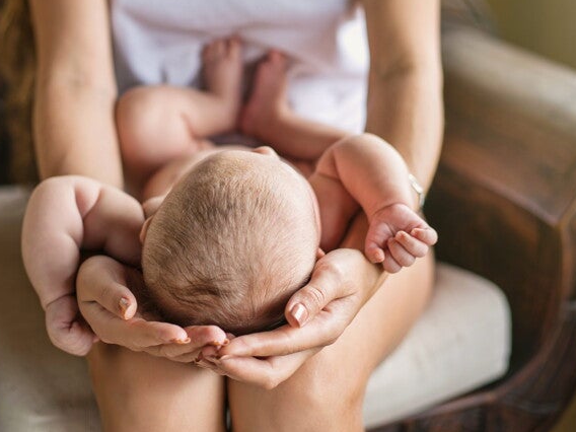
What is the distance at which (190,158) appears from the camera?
109 centimetres

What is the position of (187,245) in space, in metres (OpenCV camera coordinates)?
(-0.09, 0.03, 0.76)

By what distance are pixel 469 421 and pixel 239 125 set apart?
0.51m

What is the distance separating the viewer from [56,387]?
98cm

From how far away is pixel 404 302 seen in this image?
102 centimetres

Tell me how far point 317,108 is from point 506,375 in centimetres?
45

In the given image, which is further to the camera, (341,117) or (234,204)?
(341,117)

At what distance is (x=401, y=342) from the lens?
1082 millimetres

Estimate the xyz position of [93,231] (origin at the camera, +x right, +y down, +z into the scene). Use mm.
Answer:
(-197, 16, 911)

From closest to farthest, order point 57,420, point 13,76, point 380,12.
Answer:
1. point 57,420
2. point 380,12
3. point 13,76

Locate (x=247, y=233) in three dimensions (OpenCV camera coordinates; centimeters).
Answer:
(-3, 2, 76)

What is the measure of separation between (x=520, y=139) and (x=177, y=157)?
445 mm

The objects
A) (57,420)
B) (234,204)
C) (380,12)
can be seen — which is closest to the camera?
(234,204)

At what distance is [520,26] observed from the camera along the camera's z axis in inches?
83.8

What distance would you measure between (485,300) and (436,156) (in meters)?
0.21

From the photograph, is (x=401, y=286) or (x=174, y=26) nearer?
(x=401, y=286)

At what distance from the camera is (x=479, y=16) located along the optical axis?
1.50 metres

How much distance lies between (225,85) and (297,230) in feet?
1.60

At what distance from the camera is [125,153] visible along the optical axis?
1.16 m

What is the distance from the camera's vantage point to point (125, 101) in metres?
1.15

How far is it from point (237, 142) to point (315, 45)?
17 centimetres

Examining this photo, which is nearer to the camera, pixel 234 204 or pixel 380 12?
pixel 234 204

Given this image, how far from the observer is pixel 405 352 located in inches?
42.6
